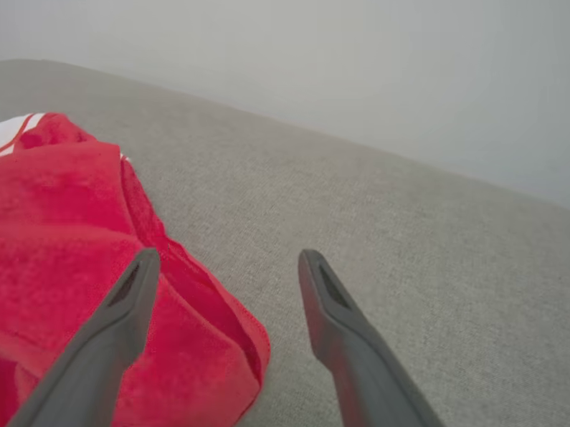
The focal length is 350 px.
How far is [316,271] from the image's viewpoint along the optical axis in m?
0.100

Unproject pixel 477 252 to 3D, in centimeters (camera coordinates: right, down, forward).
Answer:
(14.0, 2.9, 28.4)

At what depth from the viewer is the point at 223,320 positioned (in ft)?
0.590

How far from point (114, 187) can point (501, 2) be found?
49.0cm

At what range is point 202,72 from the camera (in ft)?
2.077

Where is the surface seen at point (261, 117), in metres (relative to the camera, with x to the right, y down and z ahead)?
(-0.029, -0.114, 0.425)

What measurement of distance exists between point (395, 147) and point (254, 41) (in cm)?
28.0

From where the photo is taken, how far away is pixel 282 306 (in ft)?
0.713

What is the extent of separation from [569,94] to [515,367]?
41.4 centimetres

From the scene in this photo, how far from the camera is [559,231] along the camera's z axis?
1.088 ft

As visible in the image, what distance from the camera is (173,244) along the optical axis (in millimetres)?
230

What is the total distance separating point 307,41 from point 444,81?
19.8cm

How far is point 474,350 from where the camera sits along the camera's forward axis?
219mm

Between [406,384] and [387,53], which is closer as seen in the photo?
[406,384]

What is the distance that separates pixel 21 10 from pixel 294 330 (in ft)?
2.892

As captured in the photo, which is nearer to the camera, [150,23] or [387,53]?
[387,53]

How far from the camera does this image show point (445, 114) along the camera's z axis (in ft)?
1.780

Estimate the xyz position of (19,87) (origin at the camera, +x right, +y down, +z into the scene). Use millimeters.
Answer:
(-337, -162, 403)

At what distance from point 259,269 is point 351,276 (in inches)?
2.40

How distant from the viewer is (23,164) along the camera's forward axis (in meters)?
0.183

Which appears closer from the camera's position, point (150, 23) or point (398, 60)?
point (398, 60)

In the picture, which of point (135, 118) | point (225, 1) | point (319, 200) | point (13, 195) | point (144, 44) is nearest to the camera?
point (13, 195)

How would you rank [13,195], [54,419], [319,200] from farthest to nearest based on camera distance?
[319,200] > [13,195] > [54,419]
